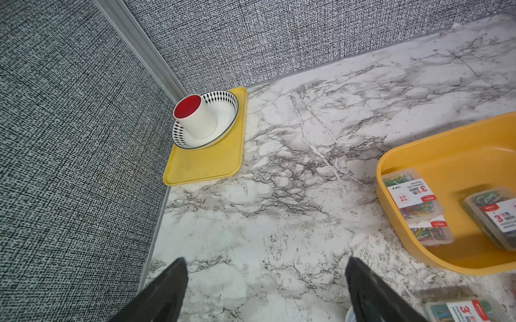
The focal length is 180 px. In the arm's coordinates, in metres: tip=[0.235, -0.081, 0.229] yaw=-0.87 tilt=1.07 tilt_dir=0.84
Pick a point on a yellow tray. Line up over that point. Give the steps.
Yellow tray: at (463, 160)
Going straight down, the gripper lands at: (300, 282)
Error right in the picture ≈ 0.280 m
Error up in the picture ≈ 0.155 m
Picture right, in the arm's axes = (cos(yaw), sin(yaw)) = (cos(-0.87), sin(-0.87)) = (0.645, -0.764)
Picture up, in the arm's axes = (-sin(yaw), cos(yaw)) = (0.764, 0.645)
Move = error right × picture right + error up × picture up = 0.280 × (0.645, -0.764) + 0.155 × (0.764, 0.645) = (0.299, -0.114) m
New position = tip + move = (0.235, -0.081) + (0.299, -0.114) = (0.534, -0.195) m
Distance to move = √(0.299² + (-0.114)²) = 0.320 m
Lined up before the move (within 0.02 m)? 0.320 ≥ 0.02, so no
